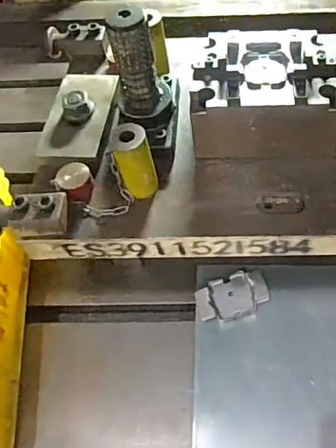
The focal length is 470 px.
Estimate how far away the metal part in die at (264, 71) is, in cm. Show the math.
Endpoints: (242, 72), (287, 72)
Physical size ≈ 5.4 cm
Size in the image = 287 − 242 = 45 px
Distance = focal length × physical size ÷ size in the image = 470 × 5.4 ÷ 45 = 56.4 cm
